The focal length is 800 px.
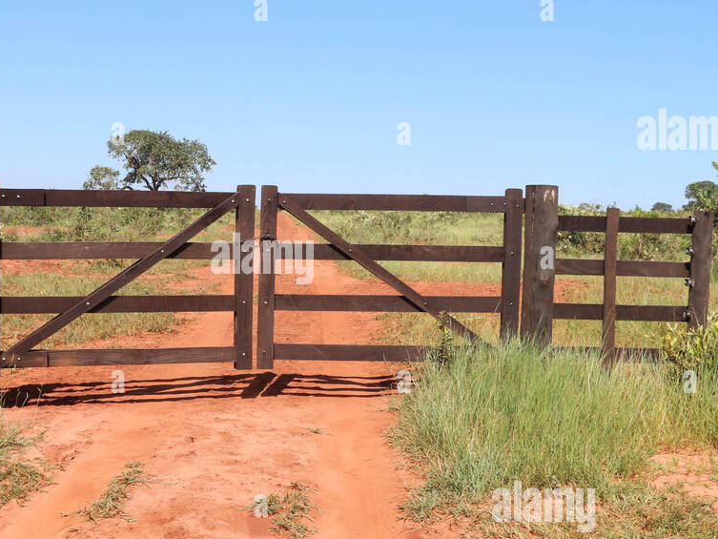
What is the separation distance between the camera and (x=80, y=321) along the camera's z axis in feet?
41.7

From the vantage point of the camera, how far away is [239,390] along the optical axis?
30.8ft

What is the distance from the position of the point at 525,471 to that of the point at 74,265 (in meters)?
18.5

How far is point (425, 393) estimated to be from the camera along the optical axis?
777cm

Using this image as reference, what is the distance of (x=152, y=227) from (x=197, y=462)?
2405 cm

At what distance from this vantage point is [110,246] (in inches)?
332

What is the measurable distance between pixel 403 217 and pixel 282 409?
124 ft

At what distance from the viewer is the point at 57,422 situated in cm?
757

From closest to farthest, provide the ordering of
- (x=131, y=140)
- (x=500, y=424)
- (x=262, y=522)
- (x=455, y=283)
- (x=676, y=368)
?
1. (x=262, y=522)
2. (x=500, y=424)
3. (x=676, y=368)
4. (x=455, y=283)
5. (x=131, y=140)

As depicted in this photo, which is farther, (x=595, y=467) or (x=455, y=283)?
(x=455, y=283)

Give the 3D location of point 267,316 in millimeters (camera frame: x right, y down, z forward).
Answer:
(-1058, 539, 9183)

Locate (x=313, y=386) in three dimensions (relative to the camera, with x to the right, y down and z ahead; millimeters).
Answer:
(-559, 1420, 9671)

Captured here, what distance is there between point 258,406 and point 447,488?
323cm

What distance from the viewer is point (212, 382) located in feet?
31.8

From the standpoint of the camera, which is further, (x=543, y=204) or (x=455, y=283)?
(x=455, y=283)

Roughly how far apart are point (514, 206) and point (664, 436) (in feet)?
10.9

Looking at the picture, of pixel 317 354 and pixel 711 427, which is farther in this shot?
pixel 317 354

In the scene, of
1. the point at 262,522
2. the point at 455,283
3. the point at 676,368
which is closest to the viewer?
the point at 262,522

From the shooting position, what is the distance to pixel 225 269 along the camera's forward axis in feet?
73.4

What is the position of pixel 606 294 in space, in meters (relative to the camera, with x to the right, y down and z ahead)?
(2.92, 0.31, 9.99)

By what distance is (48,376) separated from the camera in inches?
382

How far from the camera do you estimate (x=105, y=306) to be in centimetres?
854

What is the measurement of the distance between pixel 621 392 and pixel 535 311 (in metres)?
2.32
